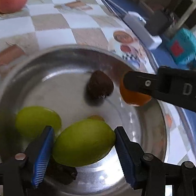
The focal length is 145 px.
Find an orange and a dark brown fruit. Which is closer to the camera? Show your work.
Orange: at (134, 96), depth ≈ 13.7 cm
Dark brown fruit: at (100, 87), depth ≈ 19.0 cm
Compare the depths: 13.7 < 19.0
Closer to the camera: orange
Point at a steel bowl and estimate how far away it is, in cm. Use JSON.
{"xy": [9, 85], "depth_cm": 15.0}
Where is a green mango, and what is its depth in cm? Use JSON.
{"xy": [83, 143], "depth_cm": 10.1}
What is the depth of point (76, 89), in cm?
20.6
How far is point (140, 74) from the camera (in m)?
0.117
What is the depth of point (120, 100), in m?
0.219
